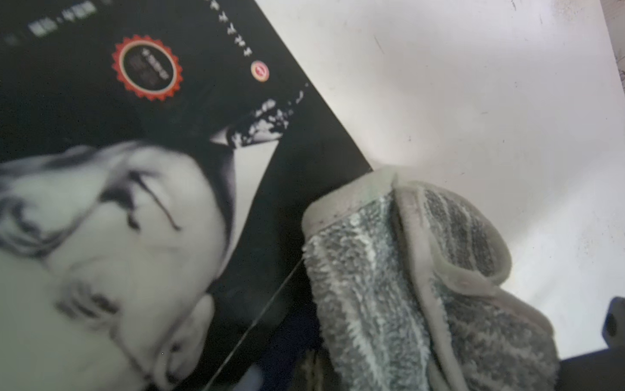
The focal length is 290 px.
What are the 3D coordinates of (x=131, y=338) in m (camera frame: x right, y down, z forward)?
(-0.050, 0.037, 0.080)

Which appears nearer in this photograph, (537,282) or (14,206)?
(14,206)

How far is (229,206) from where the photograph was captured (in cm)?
9.7

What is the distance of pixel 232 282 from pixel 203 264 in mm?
11

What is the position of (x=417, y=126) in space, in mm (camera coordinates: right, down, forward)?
(56, -35, 154)

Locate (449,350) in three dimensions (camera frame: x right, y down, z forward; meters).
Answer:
(0.046, 0.048, 0.095)

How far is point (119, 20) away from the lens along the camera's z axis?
3.47 inches

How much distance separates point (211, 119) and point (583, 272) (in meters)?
0.30

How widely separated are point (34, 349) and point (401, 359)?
0.328 feet

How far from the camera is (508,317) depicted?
3.71 inches

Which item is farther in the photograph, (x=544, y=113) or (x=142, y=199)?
(x=544, y=113)

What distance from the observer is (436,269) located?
0.316ft

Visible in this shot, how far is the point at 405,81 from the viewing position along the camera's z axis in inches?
6.05

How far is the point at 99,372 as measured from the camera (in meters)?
0.08

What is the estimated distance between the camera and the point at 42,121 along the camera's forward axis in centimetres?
7.7

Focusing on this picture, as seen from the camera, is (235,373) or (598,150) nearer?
(235,373)

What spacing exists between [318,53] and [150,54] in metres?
0.07

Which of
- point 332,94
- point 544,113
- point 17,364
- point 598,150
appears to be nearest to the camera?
point 17,364

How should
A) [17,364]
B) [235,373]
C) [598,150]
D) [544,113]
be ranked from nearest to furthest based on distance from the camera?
[17,364] < [235,373] < [544,113] < [598,150]

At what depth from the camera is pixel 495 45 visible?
8.31 inches

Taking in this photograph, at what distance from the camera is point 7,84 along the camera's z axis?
74 millimetres

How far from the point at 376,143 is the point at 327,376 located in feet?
0.31

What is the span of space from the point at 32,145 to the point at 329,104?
96 mm
